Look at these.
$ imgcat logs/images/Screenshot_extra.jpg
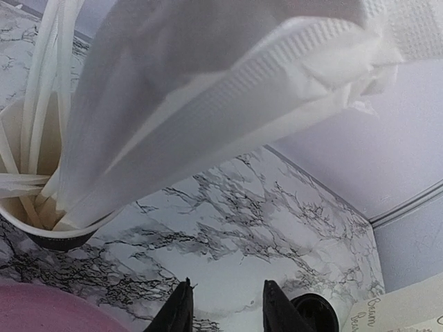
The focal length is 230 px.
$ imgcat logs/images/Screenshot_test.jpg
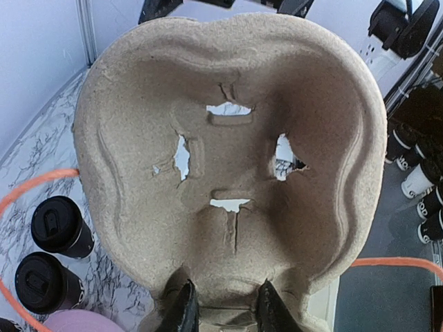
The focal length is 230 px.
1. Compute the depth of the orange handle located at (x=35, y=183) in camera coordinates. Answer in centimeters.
approx. 40.4 centimetres
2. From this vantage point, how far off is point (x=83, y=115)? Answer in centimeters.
approx. 6.3 centimetres
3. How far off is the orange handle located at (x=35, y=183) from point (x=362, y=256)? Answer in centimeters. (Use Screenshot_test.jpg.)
approx. 75.5 centimetres
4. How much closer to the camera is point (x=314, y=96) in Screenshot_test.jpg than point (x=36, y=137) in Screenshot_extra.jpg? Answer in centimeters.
3.3 centimetres
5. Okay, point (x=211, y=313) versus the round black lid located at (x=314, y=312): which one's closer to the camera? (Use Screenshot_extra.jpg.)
point (x=211, y=313)
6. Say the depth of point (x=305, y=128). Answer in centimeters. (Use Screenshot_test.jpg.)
approx. 8.2 centimetres
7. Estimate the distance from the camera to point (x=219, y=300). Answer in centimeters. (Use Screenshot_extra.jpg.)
approx. 22.4 centimetres
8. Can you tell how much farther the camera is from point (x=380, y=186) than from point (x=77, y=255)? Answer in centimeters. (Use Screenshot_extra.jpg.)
approx. 38.8 centimetres
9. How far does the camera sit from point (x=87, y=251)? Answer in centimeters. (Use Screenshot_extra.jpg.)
approx. 17.1 centimetres
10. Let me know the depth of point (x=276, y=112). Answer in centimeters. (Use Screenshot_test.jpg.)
approx. 9.0 centimetres
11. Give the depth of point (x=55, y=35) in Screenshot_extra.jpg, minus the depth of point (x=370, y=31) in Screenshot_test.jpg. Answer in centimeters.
-23.5 centimetres
